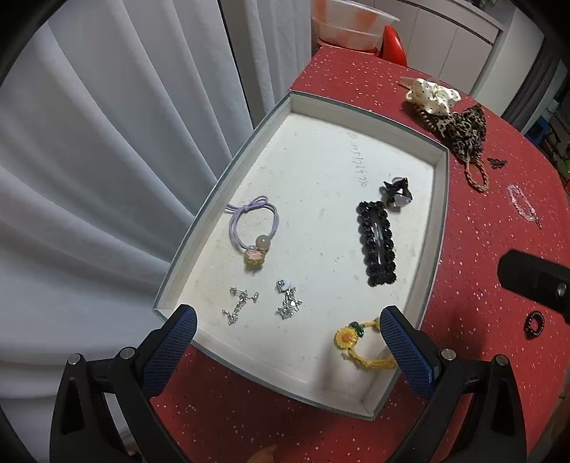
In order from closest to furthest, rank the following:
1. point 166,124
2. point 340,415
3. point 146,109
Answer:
point 340,415 → point 146,109 → point 166,124

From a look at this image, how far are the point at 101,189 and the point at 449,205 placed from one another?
451 millimetres

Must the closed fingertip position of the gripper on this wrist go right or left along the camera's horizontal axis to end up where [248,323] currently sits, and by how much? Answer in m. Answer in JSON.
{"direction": "left", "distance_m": 0.033}

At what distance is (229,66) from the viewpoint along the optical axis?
32.5 centimetres

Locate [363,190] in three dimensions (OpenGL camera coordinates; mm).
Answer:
(79, 55, -211)

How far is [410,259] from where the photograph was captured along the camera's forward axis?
0.615 feet

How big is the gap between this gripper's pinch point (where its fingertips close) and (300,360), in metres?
0.077

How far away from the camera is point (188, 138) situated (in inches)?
12.00

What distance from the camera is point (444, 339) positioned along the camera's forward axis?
0.534 feet

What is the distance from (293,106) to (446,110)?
0.726 feet

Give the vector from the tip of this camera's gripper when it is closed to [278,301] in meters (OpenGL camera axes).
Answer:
(-0.006, -0.015, -0.055)

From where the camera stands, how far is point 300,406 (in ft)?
0.518

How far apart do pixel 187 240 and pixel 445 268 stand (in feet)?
0.830

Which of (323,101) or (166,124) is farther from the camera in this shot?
(166,124)

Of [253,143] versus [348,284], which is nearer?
[348,284]

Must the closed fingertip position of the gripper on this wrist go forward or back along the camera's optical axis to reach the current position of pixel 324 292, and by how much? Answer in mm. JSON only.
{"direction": "forward", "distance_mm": 54}

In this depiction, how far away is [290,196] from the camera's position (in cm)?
21.4

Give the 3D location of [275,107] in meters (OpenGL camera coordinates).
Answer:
(-0.012, 0.158, -0.220)

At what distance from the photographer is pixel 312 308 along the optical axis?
18.2 centimetres

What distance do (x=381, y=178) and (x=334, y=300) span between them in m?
0.138

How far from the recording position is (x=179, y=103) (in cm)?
27.2

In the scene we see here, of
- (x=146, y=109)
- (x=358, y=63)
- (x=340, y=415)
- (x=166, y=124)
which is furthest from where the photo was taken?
(x=358, y=63)

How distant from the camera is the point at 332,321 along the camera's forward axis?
177mm

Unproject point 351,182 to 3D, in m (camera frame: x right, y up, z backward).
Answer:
(0.067, 0.063, -0.215)

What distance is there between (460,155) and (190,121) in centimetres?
43.1

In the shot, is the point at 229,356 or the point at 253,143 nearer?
the point at 229,356

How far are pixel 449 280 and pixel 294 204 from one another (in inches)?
7.11
